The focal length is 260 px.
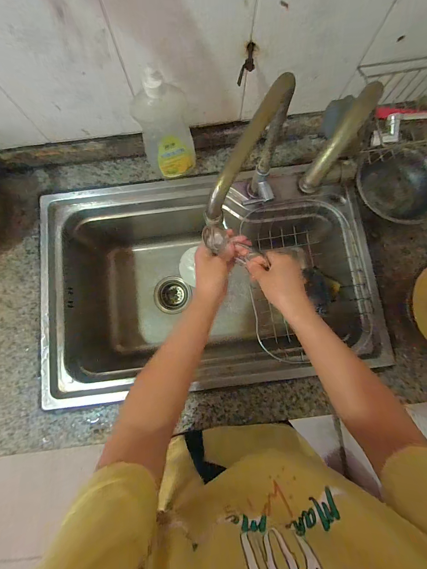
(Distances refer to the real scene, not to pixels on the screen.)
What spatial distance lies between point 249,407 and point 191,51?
0.62m

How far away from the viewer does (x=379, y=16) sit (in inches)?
14.64

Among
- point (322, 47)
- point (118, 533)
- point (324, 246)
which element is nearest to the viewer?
point (118, 533)

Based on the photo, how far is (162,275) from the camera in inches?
30.53

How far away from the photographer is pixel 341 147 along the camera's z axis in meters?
0.28

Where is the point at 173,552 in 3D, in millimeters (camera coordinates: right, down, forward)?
(-33, 216, 216)

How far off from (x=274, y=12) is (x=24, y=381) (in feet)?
2.47

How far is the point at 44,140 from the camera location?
0.54 meters

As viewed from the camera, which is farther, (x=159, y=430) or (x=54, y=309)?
(x=54, y=309)

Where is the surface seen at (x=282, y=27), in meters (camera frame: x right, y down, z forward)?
(0.101, -0.378, 0.363)

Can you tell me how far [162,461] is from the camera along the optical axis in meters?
0.31

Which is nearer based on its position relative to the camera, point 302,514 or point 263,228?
point 302,514

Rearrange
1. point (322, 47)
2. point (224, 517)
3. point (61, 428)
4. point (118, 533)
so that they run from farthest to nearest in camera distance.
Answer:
point (61, 428), point (322, 47), point (224, 517), point (118, 533)

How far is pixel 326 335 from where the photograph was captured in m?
0.34

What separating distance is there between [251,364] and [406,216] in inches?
18.63

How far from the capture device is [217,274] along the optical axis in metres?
0.40

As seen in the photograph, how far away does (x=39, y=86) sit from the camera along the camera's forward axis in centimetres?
41.1

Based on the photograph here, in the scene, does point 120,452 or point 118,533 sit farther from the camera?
point 120,452

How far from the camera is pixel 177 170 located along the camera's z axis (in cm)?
54.0

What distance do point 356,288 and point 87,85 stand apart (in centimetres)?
63.3

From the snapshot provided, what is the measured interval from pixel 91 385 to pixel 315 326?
0.45m

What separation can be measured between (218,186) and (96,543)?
0.31 m

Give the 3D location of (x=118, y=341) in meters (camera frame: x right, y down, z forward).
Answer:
(-0.271, 0.163, 0.743)
